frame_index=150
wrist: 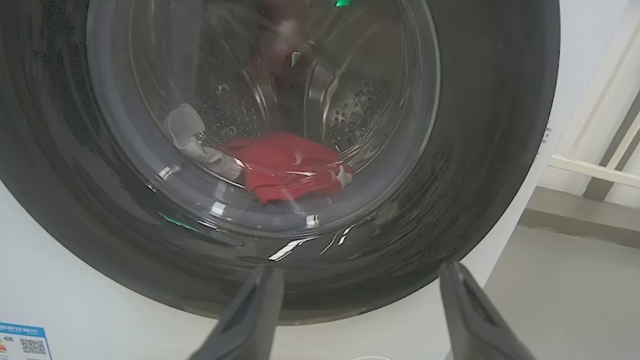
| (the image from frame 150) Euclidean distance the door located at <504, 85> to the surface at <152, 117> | 13.1 inches |
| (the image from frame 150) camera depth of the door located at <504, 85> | 13.3 inches |
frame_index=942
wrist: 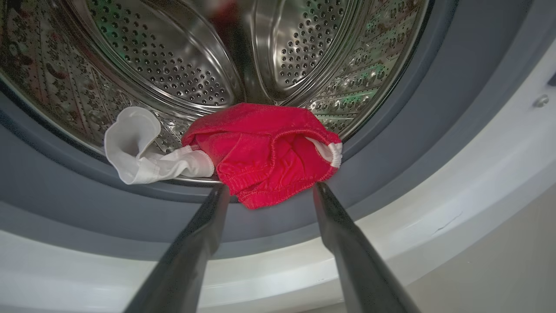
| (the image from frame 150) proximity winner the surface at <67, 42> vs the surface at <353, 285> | The surface at <67, 42> |
